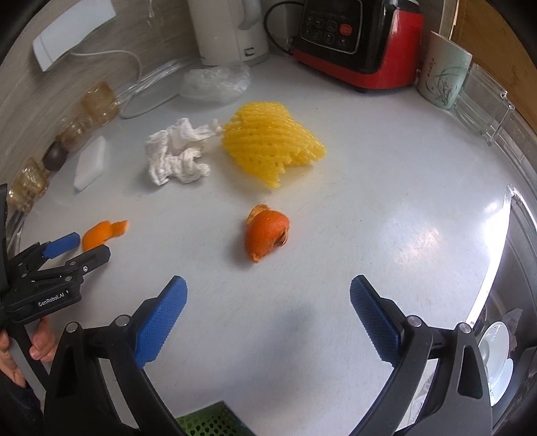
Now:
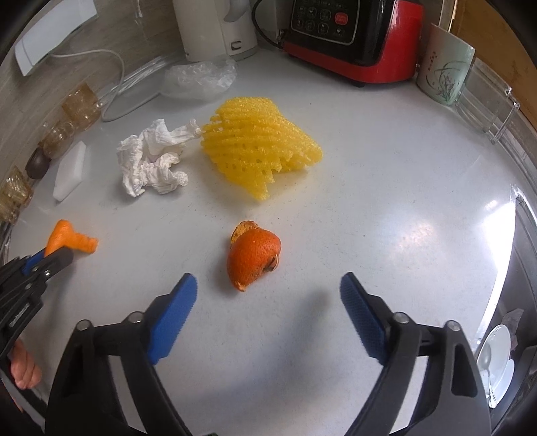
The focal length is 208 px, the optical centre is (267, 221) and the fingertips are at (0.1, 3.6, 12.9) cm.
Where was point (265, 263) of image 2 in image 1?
[276, 237]
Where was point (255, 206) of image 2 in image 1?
[268, 193]
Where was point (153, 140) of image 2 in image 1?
[178, 136]
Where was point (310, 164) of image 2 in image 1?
[315, 160]
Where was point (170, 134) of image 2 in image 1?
[194, 132]
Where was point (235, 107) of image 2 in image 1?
[252, 110]
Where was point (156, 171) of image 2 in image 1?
[180, 163]
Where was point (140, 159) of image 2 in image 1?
[165, 152]
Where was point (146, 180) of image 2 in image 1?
[171, 171]
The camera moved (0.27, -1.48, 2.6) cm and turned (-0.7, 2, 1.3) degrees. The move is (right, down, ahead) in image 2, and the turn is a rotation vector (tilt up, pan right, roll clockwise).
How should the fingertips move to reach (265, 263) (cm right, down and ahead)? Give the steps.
Same point in image 1: (276, 237)
Lens distortion: small
Corrected for the turn = (276, 237) rotated by (0.7, -2, -1.3) degrees = (269, 234)
Disparity in y = 234 − 263 = -29 px
Pixels from centre = 234 − 221 = 13 px
Depth = (focal length × move down − pixels from centre × move ahead) ÷ disparity = (208 × (-1.48) − 13 × 2.6) ÷ (-29) = (-307.84 − 33.8) ÷ (-29) = -341.64 ÷ (-29) = 11.8 cm
Right of the camera = (x − centre x) × depth ÷ focal length = (265 − 267) × 11.8 ÷ 208 = -0.1 cm
Down from the camera = (y − centre y) × depth ÷ focal length = (263 − 221) × 11.8 ÷ 208 = 2.4 cm
From the fingertips = (right, down, depth) − fingertips = (-0.1, 2.4, 11.8) − (0.1, 3.6, 12.9) = (-0.2, -1.2, -1.1) cm
Is that point where the fingertips would close? maybe
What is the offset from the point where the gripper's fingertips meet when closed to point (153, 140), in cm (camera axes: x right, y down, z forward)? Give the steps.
Same point in image 1: (178, 136)
Lens distortion: too large to triangulate
Depth by eye ≈ 15.2 cm
Right of the camera ≈ -10.0 cm
Down from the camera ≈ -7.1 cm
From the fingertips = (right, down, depth) − fingertips = (-10.0, -7.1, 15.2) − (0.1, 3.6, 12.9) = (-10.1, -10.7, 2.3) cm
Is that point where the fingertips would close? no
